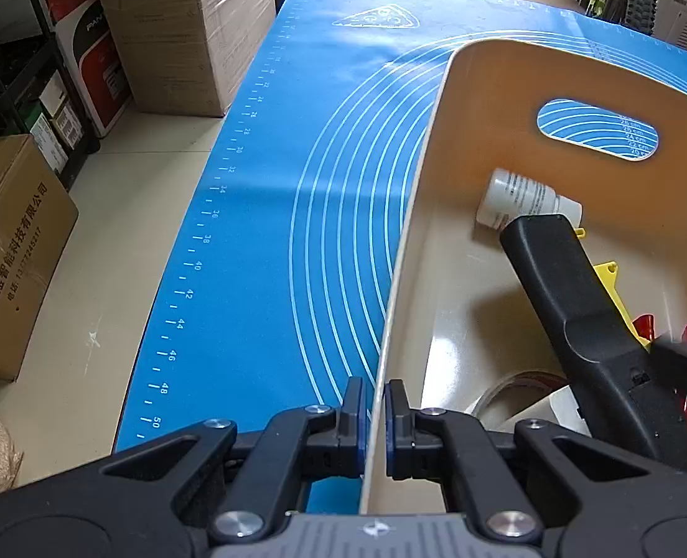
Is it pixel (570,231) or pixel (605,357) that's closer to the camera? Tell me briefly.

Pixel (605,357) sits closer.

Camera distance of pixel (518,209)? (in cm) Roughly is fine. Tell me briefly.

Around 26 cm.

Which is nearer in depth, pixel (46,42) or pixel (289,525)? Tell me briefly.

Pixel (289,525) is the nearer one.

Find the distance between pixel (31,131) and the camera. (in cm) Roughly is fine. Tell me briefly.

74 cm or so.

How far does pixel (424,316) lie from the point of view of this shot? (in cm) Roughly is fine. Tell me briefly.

Maybe 26 cm.

